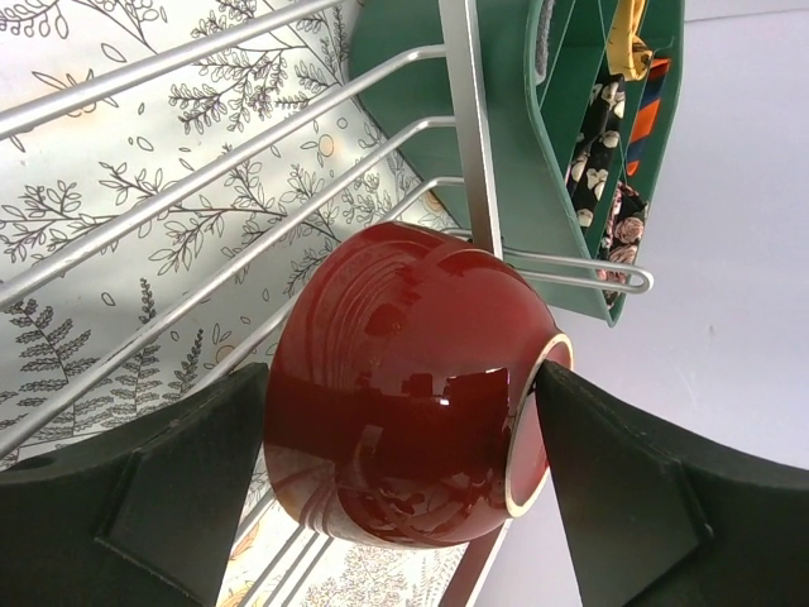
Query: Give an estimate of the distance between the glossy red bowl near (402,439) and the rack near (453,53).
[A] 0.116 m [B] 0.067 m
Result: A
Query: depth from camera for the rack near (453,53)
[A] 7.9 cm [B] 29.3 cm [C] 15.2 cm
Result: C
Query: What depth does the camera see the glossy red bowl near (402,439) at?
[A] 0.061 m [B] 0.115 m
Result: B
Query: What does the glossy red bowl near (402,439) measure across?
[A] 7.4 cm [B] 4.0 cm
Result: A
